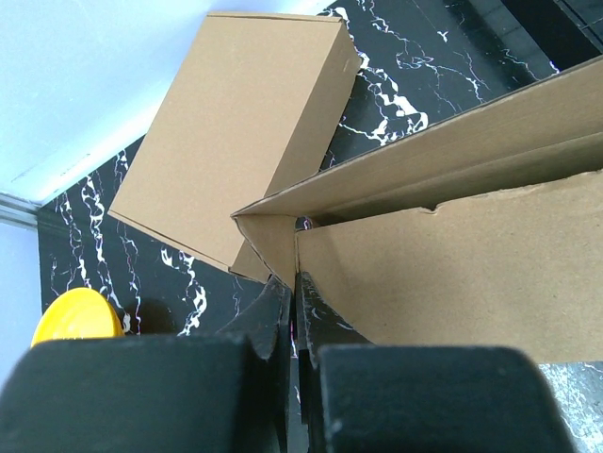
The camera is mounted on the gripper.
### How far away does pixel (x=386, y=408) sit from the point where this was shot? [mm]
Approximately 34 mm.

### how far away is pixel (x=197, y=297) from the camera in this shot
[mm]
Pixel (x=197, y=297) sits about 397 mm away.

### How far from the camera would you say pixel (x=207, y=95) is? [mm]
Somewhere near 386 mm.

### Estimate how far pixel (x=581, y=396) lies from pixel (x=197, y=297) in the physical scene. [mm]
Somewhere around 341 mm.

### How far is pixel (x=227, y=245) from me, looking through this camera? [mm]
Around 324 mm.

